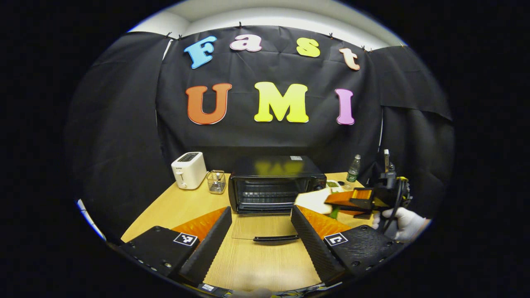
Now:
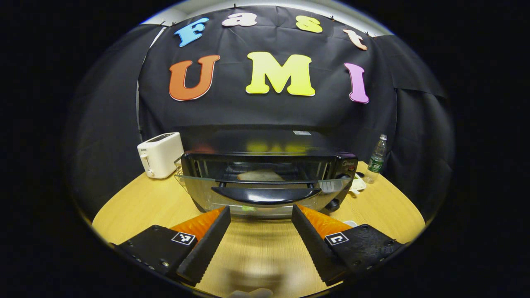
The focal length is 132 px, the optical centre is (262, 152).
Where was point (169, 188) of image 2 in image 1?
[200, 197]
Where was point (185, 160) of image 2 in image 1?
[231, 181]
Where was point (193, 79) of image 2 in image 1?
[209, 105]
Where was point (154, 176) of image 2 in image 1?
[186, 187]
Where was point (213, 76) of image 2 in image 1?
[227, 104]
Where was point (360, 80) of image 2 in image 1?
[348, 104]
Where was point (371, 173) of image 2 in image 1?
[348, 182]
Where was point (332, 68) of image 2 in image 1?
[324, 94]
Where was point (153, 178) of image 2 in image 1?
[185, 189]
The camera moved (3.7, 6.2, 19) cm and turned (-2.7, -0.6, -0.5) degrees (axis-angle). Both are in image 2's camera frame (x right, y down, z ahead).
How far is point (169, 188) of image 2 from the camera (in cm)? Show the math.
Match in image 1: (200, 197)
Lens distortion: too large to triangulate
Estimated depth ≈ 34.5 cm
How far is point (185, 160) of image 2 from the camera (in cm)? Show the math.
Match in image 1: (231, 181)
Lens distortion: too large to triangulate
Estimated depth ≈ 20.2 cm
